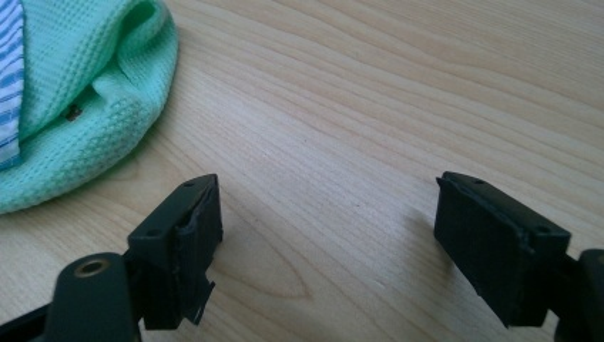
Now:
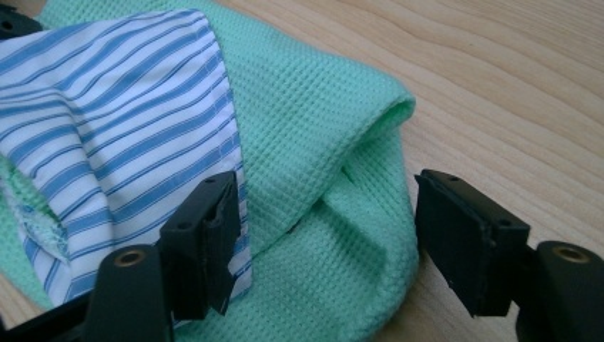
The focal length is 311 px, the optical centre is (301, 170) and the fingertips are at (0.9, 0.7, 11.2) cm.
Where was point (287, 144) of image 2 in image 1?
[61, 42]
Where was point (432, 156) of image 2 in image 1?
[205, 61]
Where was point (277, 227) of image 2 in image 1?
[48, 106]
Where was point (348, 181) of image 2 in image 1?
[124, 77]
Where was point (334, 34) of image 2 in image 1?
out of view
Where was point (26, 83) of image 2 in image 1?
out of view
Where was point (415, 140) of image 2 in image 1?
[194, 52]
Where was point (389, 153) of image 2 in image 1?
[158, 55]
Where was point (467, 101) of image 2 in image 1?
[243, 24]
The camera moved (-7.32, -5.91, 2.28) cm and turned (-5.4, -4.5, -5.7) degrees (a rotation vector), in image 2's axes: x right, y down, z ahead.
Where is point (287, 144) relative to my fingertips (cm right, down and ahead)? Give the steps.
Match in image 1: (61, 42)
Lens distortion: small
Without the rotation = (61, 42) rotated by (5.4, 4.5, 5.7) degrees = (103, -8)
Disparity in x = 103 - 287 = -184 px
Pixels from centre = 103 - 301 = -198 px
Depth = (focal length * move right - pixels from centre * move ahead) / disparity = (311 * (-7.32) - (-198) * 2.28) / (-184) = (-2276.52 - (-451.44)) / (-184) = -1825.08 / (-184) = 9.9 cm
Right of the camera = (x - centre x) * depth / focal length = (287 - 301) * 9.9 / 311 = -0.4 cm
Down from the camera = (y - centre y) * depth / focal length = (144 - 170) * 9.9 / 311 = -0.8 cm
From the fingertips = (right, down, depth) - fingertips = (-0.4, -0.8, 9.9) - (0.9, 0.7, 11.2) = (-1.3, -1.5, -1.3) cm
Between the fingers? no
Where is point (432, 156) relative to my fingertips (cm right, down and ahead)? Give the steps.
Match in image 1: (205, 61)
Lens distortion: small
Without the rotation = (205, 61) rotated by (5.4, 4.5, 5.7) degrees = (241, 21)
Disparity in x = 241 - 432 = -191 px
Pixels from centre = 241 - 301 = -60 px
Depth = (focal length * move right - pixels from centre * move ahead) / disparity = (311 * (-7.32) - (-60) * 2.28) / (-191) = (-2276.52 - (-136.8)) / (-191) = -2139.72 / (-191) = 11.2 cm
Right of the camera = (x - centre x) * depth / focal length = (432 - 301) * 11.2 / 311 = 4.7 cm
Down from the camera = (y - centre y) * depth / focal length = (156 - 170) * 11.2 / 311 = -0.5 cm
From the fingertips = (right, down, depth) - fingertips = (4.7, -0.5, 11.2) - (0.9, 0.7, 11.2) = (3.8, -1.2, 0.0) cm
Between the fingers? maybe
